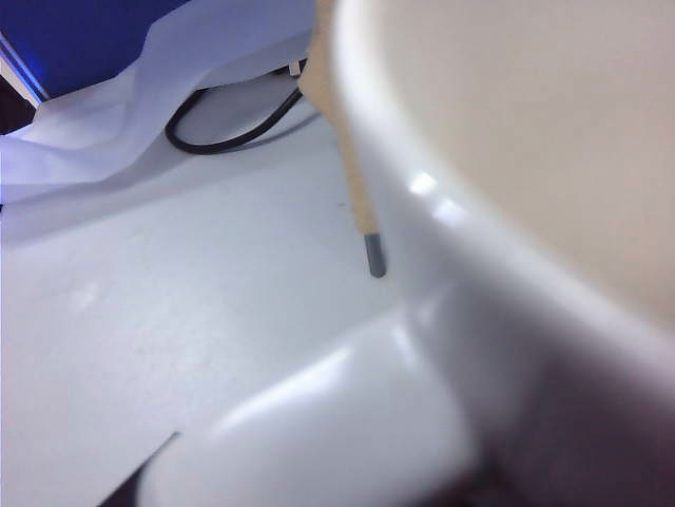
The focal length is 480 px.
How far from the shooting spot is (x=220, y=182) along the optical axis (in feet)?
0.75

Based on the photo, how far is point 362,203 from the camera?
161 millimetres

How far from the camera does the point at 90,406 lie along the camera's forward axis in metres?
0.17

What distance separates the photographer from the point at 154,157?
0.25m

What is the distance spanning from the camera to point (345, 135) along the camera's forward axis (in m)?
0.23

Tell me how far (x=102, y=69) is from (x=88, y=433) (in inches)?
9.91

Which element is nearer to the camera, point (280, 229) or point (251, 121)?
point (280, 229)

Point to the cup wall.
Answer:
[506, 158]

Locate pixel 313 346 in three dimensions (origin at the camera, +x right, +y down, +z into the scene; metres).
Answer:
(-0.010, 0.032, 0.163)

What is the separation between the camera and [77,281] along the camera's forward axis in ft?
0.69

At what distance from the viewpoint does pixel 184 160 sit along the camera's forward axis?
0.810ft

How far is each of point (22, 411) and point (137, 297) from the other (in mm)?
55

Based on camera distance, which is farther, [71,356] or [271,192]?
[271,192]

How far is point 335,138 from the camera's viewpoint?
230 mm

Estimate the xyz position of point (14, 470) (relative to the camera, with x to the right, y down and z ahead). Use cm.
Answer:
(-11.0, 7.3, 16.0)

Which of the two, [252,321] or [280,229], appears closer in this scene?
[252,321]

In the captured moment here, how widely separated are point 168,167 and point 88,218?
45 millimetres

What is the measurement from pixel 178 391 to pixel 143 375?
0.66 inches
